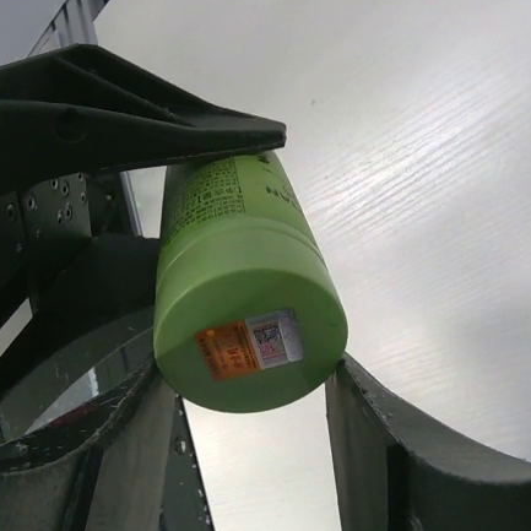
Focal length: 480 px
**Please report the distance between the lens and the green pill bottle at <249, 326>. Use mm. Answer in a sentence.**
In camera coordinates, the green pill bottle at <249, 326> has a depth of 116 millimetres.

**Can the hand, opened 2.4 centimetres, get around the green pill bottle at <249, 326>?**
no

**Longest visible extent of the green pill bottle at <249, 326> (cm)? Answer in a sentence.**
The estimated length of the green pill bottle at <249, 326> is 8.0 centimetres.

